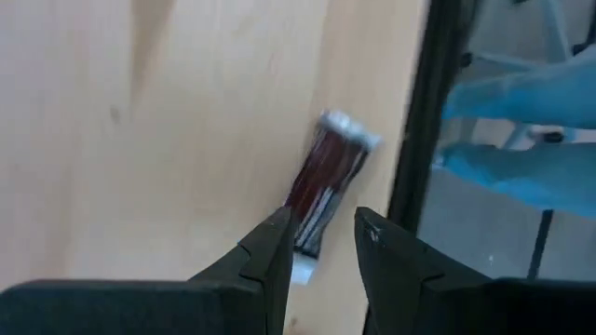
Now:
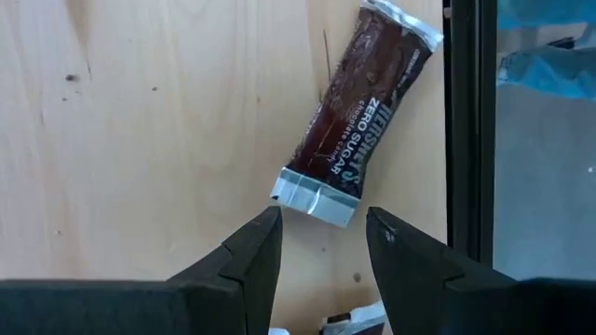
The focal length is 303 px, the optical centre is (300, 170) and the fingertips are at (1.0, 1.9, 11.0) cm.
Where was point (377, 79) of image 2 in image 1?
[331, 172]
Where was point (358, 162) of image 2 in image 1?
[316, 234]
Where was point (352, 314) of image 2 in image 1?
out of view
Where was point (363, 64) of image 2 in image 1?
[322, 160]
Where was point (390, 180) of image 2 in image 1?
[338, 249]
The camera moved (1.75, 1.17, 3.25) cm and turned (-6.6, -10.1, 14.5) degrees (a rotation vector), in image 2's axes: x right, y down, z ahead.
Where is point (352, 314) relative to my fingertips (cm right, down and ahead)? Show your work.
In image 1: out of view, so can't triangulate
Estimated depth ≈ 12.0 cm
Right of the camera = (x - centre x) × depth / focal length = (352 - 300) × 12.0 / 303 = 2.1 cm
Down from the camera = (y - centre y) × depth / focal length = (314 - 170) × 12.0 / 303 = 5.7 cm
Offset = (right, down, depth) - fingertips = (2.1, 5.7, 12.0) - (1.0, 1.9, 11.0) = (1.1, 3.8, 1.0) cm
Would the fingertips close on that exact spot? no
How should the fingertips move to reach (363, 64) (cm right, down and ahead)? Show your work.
In image 1: (322, 160)
Lens distortion: small
Corrected for the turn = (322, 160) rotated by (6.6, 10.1, -14.5) degrees = (369, 112)
Disparity in y = 112 - 64 = 48 px
Pixels from centre = 112 - 170 = -58 px
Depth = (focal length × move down - pixels from centre × move ahead) / disparity = (303 × 1.17 - (-58) × 3.25) / 48 = (354.51 - (-188.5)) / 48 = 543.01 / 48 = 11.3 cm
Right of the camera = (x - centre x) × depth / focal length = (363 - 300) × 11.3 / 303 = 2.3 cm
Down from the camera = (y - centre y) × depth / focal length = (64 - 170) × 11.3 / 303 = -4.0 cm
Offset = (right, down, depth) - fingertips = (2.3, -4.0, 11.3) - (1.0, 1.9, 11.0) = (1.3, -5.9, 0.3) cm
Would the fingertips close on that exact spot? no
